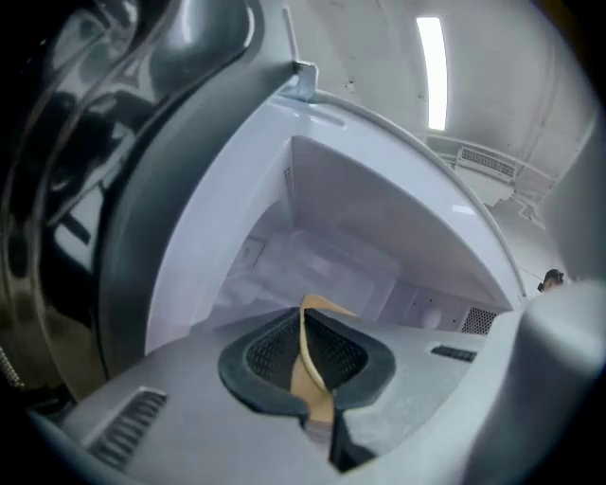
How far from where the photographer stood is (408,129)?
5.321 ft
